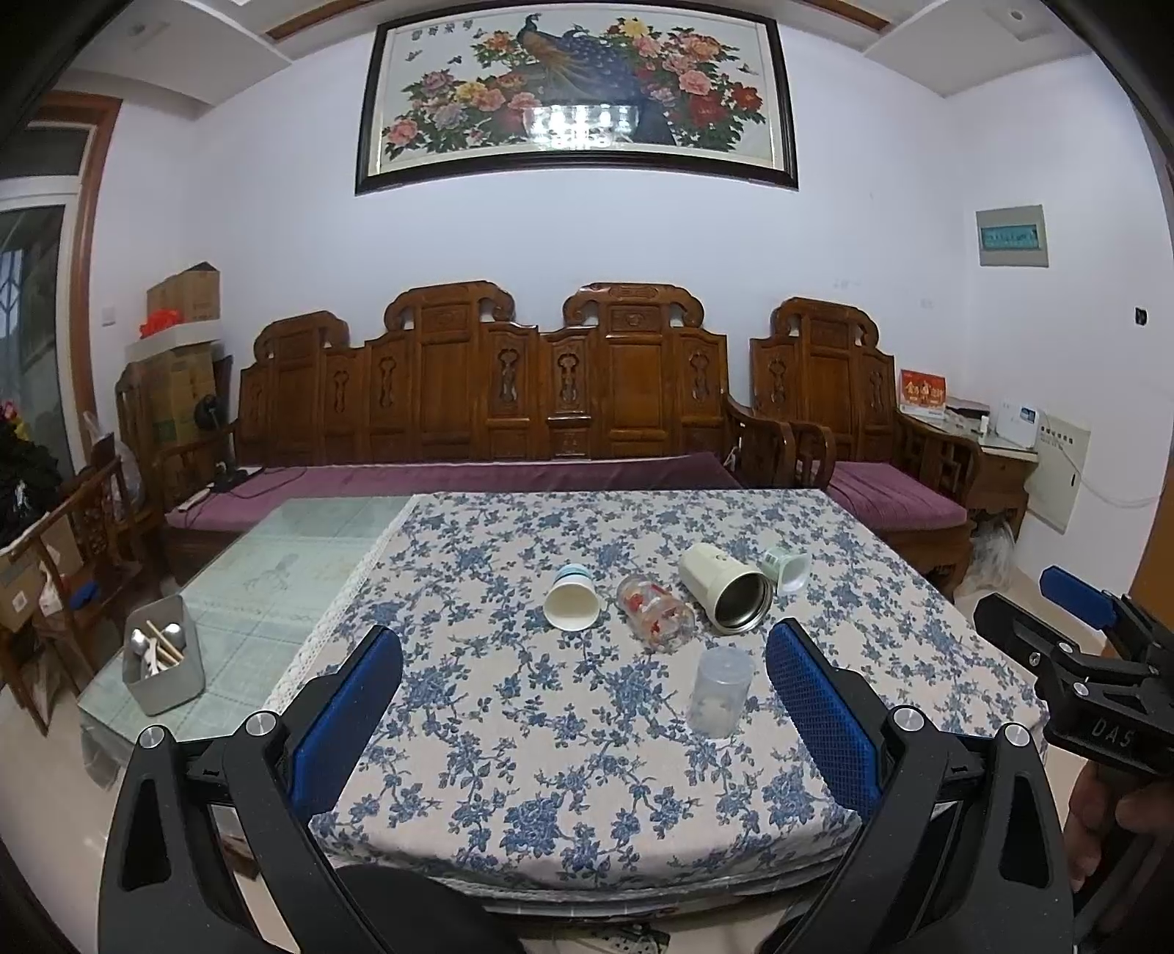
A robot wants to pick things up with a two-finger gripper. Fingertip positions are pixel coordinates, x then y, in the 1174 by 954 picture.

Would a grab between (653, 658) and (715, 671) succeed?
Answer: No

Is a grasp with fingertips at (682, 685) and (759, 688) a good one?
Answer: Yes

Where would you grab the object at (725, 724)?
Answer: [[685, 679], [758, 693]]

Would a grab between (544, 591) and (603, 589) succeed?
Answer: Yes

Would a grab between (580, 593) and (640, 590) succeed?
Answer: No

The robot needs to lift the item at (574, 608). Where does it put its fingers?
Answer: [[546, 589], [603, 599]]

